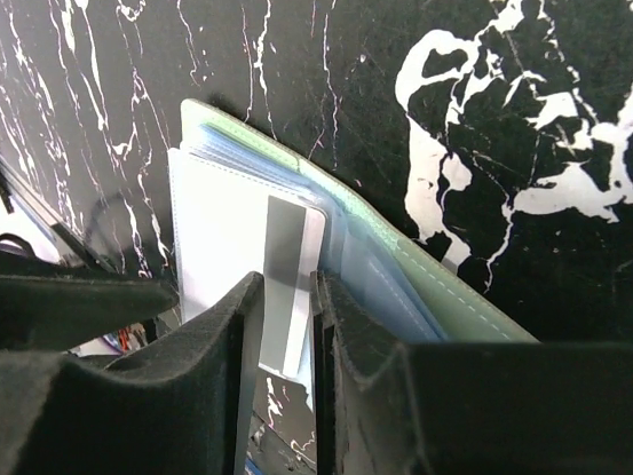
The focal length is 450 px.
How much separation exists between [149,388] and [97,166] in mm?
274

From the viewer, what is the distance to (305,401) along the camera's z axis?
20.8 centimetres

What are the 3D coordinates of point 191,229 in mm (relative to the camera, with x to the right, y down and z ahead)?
(-46, -3, 167)

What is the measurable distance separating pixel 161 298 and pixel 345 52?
0.401ft

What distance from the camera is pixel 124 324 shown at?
0.618 feet

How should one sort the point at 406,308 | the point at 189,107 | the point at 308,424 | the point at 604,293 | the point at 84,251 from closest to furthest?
the point at 604,293 < the point at 406,308 < the point at 189,107 < the point at 308,424 < the point at 84,251

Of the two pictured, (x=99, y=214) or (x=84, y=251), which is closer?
(x=99, y=214)

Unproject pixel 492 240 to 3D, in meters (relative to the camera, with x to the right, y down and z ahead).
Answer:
(0.041, 0.001, 0.104)

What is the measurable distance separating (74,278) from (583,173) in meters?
0.166

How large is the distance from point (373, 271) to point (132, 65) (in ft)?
0.485

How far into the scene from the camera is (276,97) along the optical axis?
13.7 cm

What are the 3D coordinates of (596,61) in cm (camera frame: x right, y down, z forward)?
(4.8, -3.0, 7.6)

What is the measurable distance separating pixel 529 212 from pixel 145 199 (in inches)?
8.11

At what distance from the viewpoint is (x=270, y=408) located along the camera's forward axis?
240mm

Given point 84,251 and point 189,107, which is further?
point 84,251

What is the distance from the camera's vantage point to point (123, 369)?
0.232ft

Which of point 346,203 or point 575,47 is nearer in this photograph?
point 575,47

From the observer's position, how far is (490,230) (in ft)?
0.340

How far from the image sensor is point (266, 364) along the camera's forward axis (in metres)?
0.186

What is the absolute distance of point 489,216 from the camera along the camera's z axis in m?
0.102

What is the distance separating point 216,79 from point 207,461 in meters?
0.124

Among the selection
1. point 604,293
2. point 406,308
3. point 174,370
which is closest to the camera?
point 174,370

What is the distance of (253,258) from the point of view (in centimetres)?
15.7
